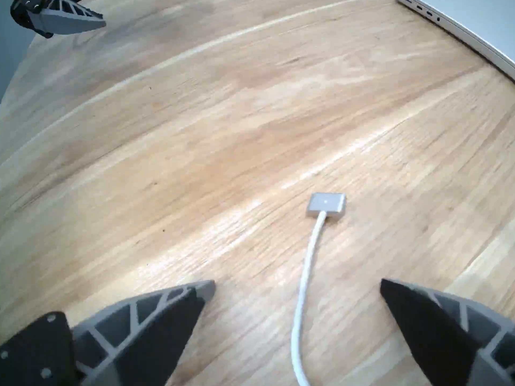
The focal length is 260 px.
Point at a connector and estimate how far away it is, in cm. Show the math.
Position in the image: (332, 202)
Opposite edges: (308, 204), (345, 205)
Size in the image = √((345 - 308)² + (205 - 204)²) = 37 px
True size ≈ 1.9 cm
Depth = focal length · true size / size in the image = 260 · 1.9 / 37 = 13.4 cm
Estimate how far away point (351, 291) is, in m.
0.119
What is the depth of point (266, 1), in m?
0.263
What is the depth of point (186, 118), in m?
0.174
